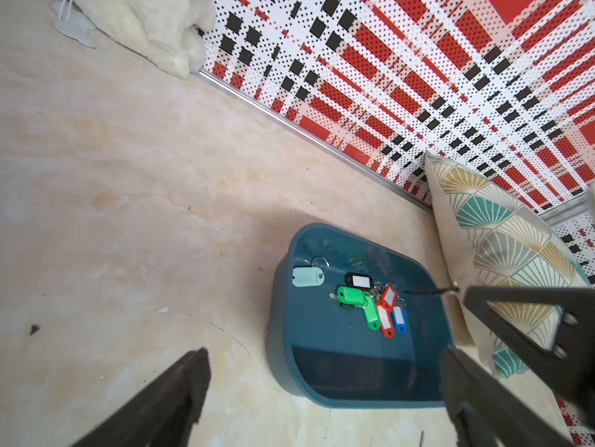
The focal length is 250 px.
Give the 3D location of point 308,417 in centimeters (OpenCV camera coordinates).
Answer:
(1.2, 17.8, 24.9)

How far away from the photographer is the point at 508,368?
1.010 ft

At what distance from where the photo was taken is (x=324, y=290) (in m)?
0.33

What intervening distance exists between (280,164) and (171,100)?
6.39 inches

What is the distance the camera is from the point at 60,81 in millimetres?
285

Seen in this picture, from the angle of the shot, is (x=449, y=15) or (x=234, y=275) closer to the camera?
(x=234, y=275)

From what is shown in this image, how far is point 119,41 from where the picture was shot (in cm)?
33.6

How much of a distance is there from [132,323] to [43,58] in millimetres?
277

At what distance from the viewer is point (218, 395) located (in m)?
0.22

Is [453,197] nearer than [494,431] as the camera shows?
No

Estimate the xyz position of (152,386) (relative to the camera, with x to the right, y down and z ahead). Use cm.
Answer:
(-4.3, 4.6, 8.1)

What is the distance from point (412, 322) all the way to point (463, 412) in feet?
1.06

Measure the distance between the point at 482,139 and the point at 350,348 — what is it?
51.0cm

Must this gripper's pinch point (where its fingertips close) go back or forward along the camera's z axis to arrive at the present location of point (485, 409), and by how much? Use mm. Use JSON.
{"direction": "back", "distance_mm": 31}

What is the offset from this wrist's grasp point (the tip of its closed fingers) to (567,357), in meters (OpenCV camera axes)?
(0.159, 0.029, 0.045)

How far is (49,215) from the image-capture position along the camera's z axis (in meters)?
0.23

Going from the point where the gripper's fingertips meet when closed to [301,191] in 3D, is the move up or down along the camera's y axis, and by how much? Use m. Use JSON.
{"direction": "up", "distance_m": 0.097}

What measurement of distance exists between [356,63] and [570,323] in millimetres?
430

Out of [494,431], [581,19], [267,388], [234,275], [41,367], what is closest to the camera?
[494,431]

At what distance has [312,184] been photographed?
1.369 feet

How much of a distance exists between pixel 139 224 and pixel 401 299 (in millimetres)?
357

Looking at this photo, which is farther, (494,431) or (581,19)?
(581,19)

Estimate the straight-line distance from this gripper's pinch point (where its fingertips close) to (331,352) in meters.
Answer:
0.22

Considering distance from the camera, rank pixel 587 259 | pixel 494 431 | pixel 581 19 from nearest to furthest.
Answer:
1. pixel 494 431
2. pixel 581 19
3. pixel 587 259

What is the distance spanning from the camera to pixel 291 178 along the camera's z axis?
0.40 meters

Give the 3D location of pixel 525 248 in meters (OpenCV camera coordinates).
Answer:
(0.379, 0.038, 0.379)

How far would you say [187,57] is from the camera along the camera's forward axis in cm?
36.2
